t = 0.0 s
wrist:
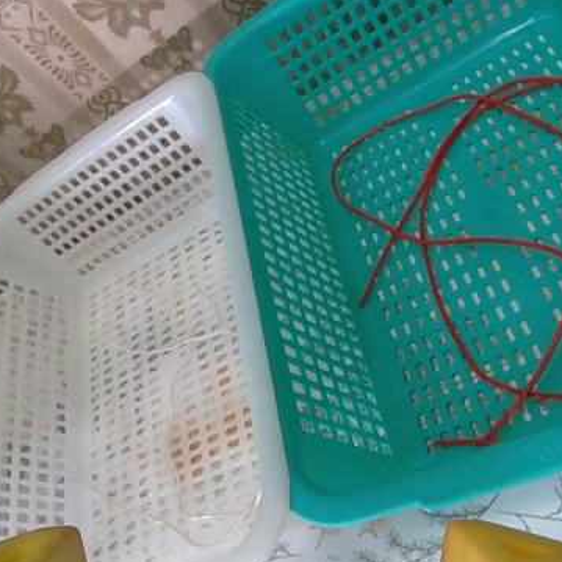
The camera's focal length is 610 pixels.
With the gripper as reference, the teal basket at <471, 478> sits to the right.
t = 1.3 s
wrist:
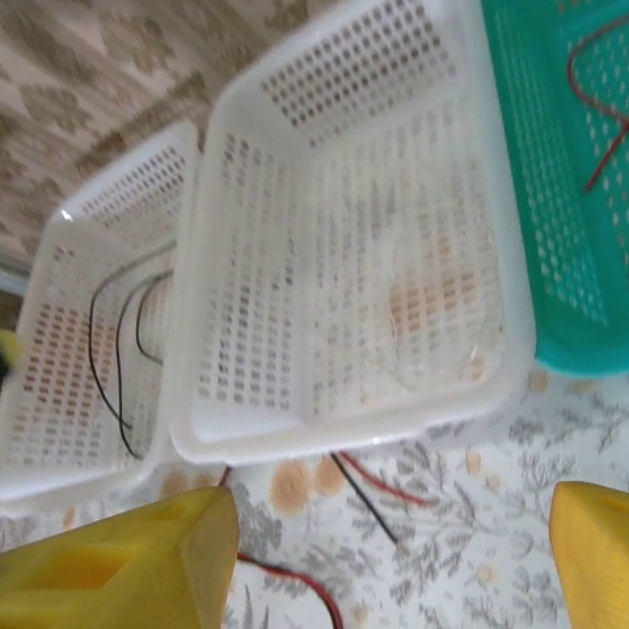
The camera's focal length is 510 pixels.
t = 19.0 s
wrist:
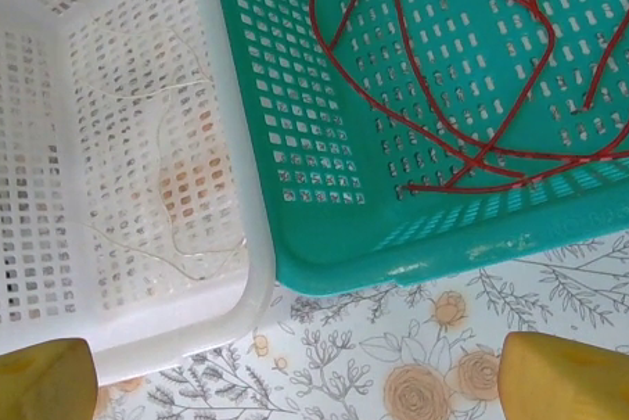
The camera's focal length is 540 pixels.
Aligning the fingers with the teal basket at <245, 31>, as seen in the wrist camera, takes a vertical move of 0.006 meters up.
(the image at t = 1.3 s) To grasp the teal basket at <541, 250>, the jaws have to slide right.
